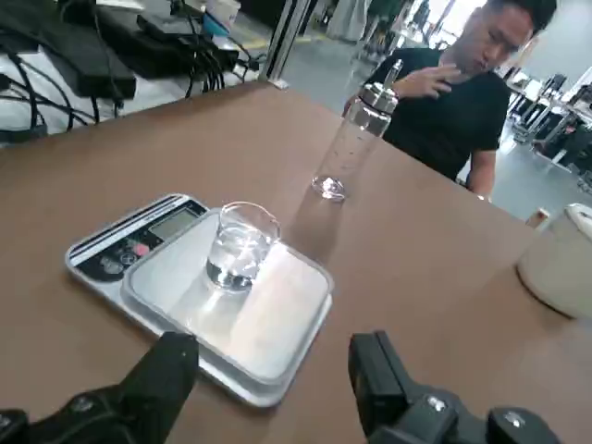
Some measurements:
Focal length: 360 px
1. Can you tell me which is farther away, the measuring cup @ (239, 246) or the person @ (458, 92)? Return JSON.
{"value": "person"}
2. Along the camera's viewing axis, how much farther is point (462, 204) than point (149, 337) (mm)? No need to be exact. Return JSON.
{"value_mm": 479}
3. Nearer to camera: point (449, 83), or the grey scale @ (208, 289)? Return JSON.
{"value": "grey scale @ (208, 289)"}
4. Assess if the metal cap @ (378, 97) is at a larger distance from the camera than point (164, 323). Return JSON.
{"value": true}
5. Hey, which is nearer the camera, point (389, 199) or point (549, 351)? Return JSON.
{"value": "point (549, 351)"}
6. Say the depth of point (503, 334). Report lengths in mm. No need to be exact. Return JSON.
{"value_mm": 467}
